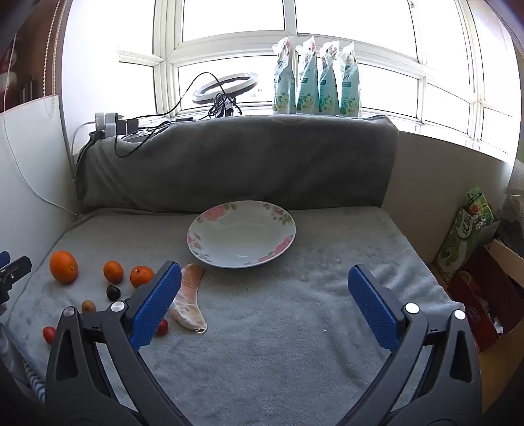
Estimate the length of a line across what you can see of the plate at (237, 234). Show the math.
Actual size: about 17.5 cm
Edges: (187, 242), (295, 226)
Apparent size = sqrt((295 - 187)^2 + (242 - 226)^2) = 109 px
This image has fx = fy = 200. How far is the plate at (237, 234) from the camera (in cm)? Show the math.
Depth = focal length * actual size / apparent size = 200 * 17.5 / 109 = 32.1 cm
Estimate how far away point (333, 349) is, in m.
0.165
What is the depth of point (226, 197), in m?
0.414
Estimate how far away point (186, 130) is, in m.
0.338
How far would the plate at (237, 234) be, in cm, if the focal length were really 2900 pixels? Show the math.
Depth = focal length * actual size / apparent size = 2900 * 17.5 / 109 = 465.6 cm
